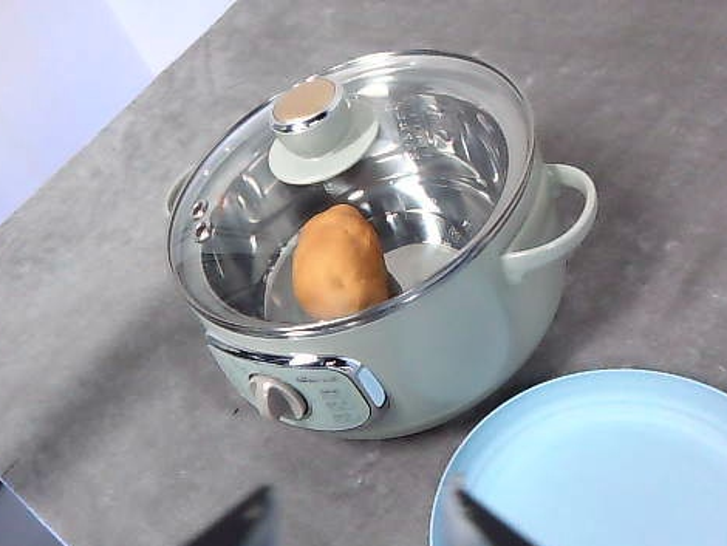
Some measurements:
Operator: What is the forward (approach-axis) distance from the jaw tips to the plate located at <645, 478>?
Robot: The plate located at <645, 478>: 0.234 meters.
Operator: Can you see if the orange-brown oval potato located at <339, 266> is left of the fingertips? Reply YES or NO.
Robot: YES
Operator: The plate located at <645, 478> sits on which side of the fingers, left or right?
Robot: Easy: right.
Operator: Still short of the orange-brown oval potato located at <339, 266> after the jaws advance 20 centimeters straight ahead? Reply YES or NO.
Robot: YES
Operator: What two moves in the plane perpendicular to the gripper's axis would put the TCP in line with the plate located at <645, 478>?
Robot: Shift 0.163 meters right and 0.130 meters down.
